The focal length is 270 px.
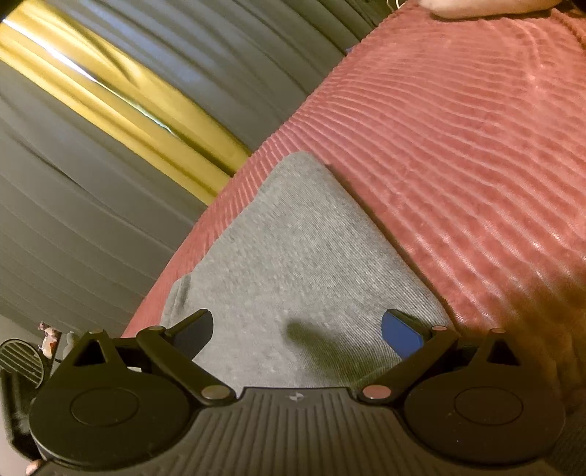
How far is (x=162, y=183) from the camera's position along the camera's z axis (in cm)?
115.0

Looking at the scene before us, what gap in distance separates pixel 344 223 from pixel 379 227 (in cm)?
3.9

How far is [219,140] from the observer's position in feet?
3.686

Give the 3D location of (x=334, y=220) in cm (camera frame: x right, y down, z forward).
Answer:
(2.7, -2.2, 20.4)

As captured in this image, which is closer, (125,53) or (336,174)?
(336,174)

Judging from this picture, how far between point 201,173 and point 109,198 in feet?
1.623

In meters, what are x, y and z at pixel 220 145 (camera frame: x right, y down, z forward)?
(-0.353, -0.473, 1.133)

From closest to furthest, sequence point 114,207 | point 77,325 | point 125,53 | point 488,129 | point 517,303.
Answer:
1. point 517,303
2. point 488,129
3. point 125,53
4. point 114,207
5. point 77,325

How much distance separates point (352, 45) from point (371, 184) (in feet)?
3.867

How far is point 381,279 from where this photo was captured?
157mm

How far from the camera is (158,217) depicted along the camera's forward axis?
3.944 ft

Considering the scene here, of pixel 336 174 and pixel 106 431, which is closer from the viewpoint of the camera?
pixel 106 431

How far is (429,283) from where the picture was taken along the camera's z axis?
0.541 ft

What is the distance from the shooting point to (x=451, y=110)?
0.684ft

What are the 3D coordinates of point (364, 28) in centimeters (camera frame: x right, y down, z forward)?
(31.6, -105.4, 94.8)

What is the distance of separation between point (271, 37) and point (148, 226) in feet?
3.504

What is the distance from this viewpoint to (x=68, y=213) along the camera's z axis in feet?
3.360

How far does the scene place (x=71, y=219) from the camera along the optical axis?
104.4cm

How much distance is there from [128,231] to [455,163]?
1.406 meters

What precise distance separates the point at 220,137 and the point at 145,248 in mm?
681

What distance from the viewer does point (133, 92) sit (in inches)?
35.20

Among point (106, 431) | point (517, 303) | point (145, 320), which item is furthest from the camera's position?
point (145, 320)

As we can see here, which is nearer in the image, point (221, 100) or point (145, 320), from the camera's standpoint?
point (145, 320)
